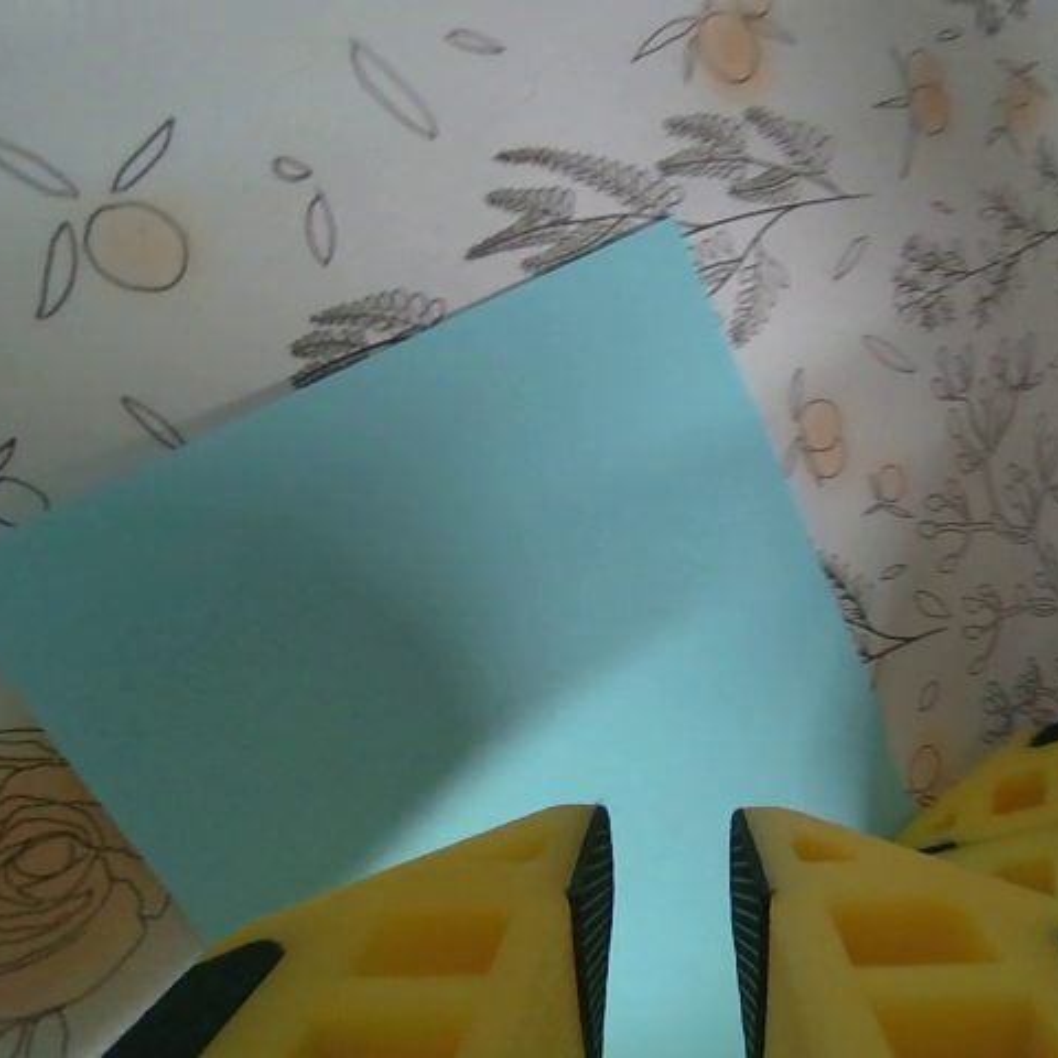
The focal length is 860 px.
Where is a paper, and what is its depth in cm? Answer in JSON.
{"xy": [494, 578], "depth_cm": 11.1}
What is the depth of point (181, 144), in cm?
9.0
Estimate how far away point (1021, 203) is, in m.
0.17
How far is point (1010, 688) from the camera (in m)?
0.18
